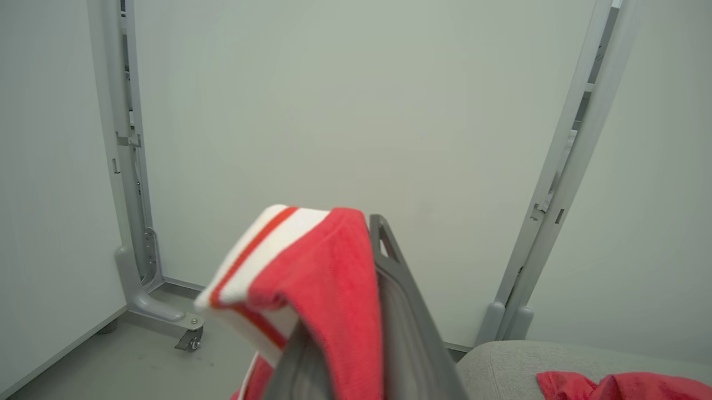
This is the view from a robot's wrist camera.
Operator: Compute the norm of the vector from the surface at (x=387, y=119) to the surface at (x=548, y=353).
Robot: 49.5 centimeters
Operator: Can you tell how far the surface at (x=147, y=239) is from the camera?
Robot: 77.5 centimeters
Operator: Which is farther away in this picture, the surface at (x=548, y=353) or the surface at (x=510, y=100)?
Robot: the surface at (x=510, y=100)
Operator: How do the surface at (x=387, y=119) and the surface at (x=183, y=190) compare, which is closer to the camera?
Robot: the surface at (x=387, y=119)
